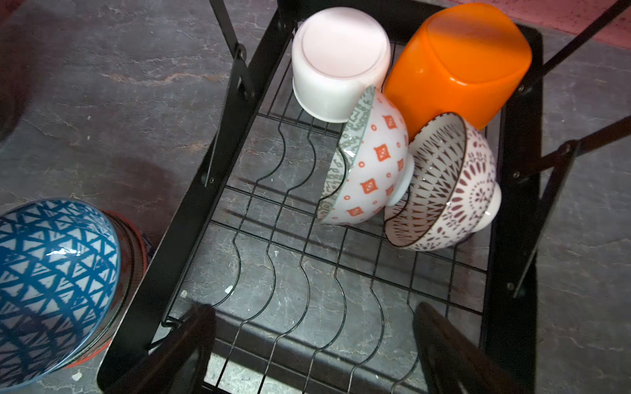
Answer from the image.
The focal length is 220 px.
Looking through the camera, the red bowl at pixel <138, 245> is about 0.190 m away.
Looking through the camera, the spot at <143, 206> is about 0.260 m away.
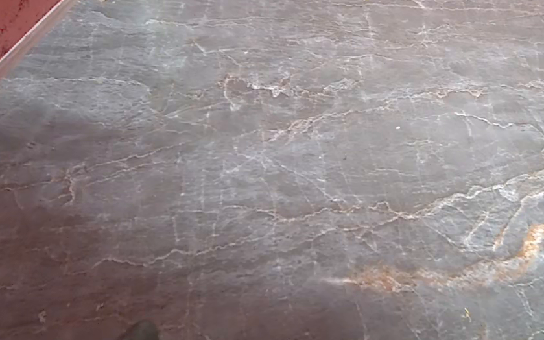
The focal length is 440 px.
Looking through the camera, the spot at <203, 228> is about 0.225 m away.
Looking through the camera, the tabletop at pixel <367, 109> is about 0.256 m away.
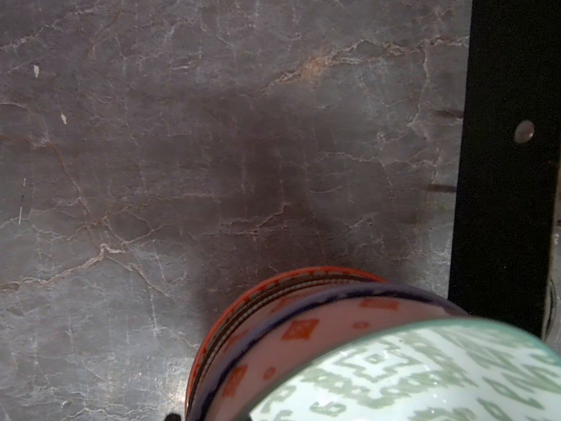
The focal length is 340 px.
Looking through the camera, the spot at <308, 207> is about 0.203 m away.
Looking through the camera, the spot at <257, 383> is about 0.083 m away.
